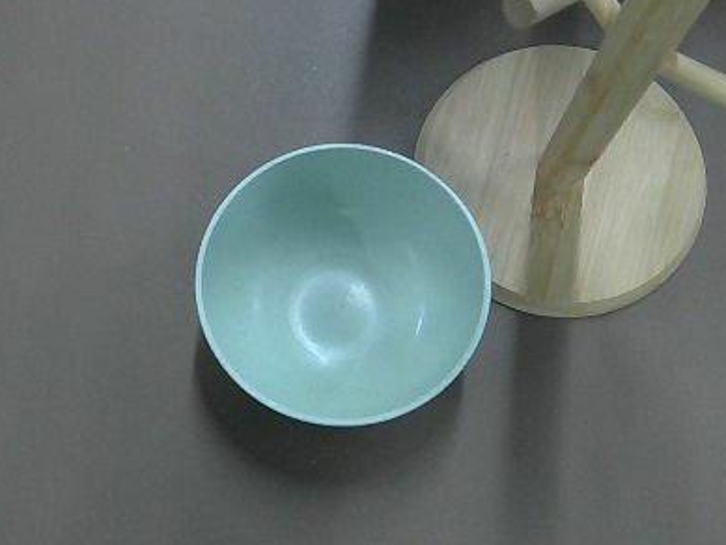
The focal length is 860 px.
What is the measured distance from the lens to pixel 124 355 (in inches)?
17.29

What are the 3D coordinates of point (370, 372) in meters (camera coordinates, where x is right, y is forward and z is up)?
(0.004, 0.425, -0.049)

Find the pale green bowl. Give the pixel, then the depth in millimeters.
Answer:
(340, 286), 443 millimeters

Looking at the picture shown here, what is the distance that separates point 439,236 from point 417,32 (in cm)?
14.4

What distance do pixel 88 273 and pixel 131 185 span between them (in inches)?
2.14

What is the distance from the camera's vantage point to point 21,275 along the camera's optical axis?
1.478 ft

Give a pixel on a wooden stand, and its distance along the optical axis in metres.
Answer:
[590, 180], 0.463 metres

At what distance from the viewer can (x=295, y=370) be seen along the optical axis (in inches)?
16.59

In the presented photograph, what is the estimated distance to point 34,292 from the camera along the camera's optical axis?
0.45 m

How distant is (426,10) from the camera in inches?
19.90

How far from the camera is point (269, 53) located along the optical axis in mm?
494

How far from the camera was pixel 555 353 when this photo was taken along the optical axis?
44.6cm

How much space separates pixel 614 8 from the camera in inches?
13.36

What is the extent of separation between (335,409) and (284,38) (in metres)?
0.22

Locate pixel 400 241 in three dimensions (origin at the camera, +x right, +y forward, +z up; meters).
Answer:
(0.018, 0.437, 0.015)

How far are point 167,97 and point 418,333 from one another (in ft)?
0.65

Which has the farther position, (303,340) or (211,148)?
(211,148)

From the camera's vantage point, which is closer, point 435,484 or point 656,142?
point 435,484

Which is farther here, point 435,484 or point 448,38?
point 448,38
